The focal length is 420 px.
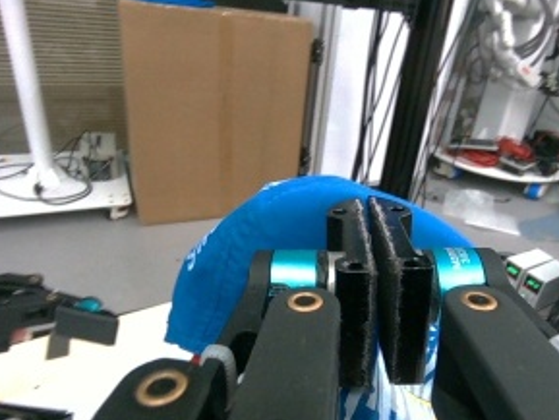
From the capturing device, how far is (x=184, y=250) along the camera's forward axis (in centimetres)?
171.1

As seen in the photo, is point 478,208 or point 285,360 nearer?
point 285,360

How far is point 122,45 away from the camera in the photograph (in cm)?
152.8

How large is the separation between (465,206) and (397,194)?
3.947ft

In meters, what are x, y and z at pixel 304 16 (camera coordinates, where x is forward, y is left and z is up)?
(1.913, -0.118, 0.876)

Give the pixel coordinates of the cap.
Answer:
(244,248)

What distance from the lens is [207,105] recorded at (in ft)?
5.707

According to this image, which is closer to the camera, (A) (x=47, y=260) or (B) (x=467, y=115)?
(A) (x=47, y=260)

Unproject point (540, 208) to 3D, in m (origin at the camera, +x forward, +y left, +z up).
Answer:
(2.472, -1.632, 0.013)

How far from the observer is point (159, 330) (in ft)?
1.639

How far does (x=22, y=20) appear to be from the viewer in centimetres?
154.0

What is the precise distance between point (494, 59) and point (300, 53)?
1.398 m

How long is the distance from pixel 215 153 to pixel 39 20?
0.948 m

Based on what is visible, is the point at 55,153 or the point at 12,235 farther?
the point at 55,153

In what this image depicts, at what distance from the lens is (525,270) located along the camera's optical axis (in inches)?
61.16

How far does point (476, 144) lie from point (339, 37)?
1.529m

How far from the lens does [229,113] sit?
1786 millimetres

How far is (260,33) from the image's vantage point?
1.713 m
